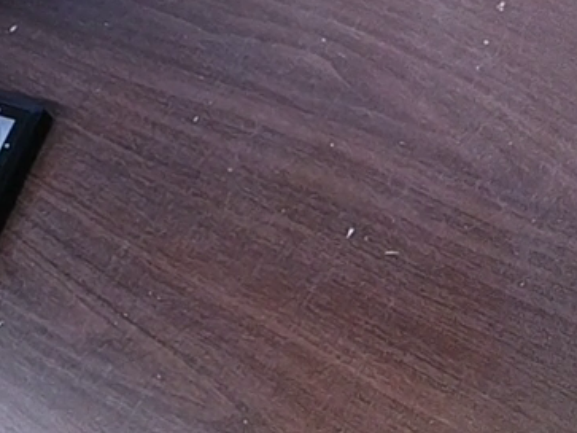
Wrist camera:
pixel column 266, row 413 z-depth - 24.7 cm
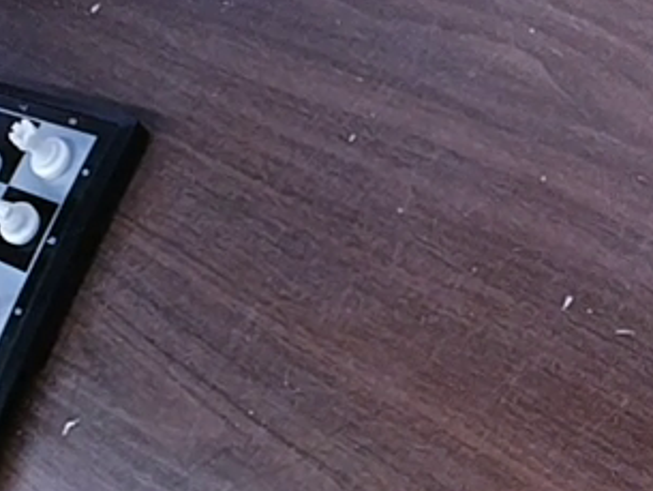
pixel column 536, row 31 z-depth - 29.3 cm
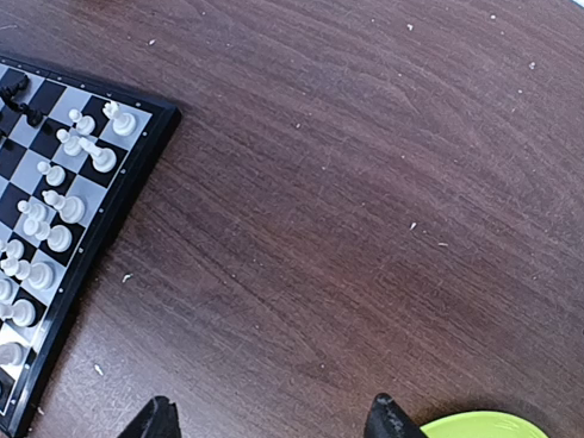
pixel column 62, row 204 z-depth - 24.0 cm
